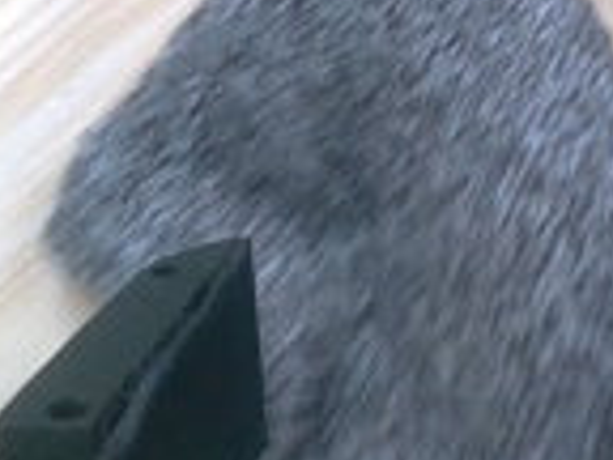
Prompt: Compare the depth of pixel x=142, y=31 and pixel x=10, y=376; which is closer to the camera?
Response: pixel x=10, y=376

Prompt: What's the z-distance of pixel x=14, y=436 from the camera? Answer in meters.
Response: about 0.068 m

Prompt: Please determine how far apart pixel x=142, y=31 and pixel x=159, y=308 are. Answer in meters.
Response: about 0.131 m

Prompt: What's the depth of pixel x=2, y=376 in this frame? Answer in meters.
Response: about 0.164 m

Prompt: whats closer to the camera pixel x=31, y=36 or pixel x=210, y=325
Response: pixel x=210, y=325

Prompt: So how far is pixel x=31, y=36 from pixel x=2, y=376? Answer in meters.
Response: about 0.076 m

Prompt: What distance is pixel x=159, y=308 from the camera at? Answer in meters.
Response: about 0.084 m

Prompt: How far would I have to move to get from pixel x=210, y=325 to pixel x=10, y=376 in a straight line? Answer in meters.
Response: about 0.089 m

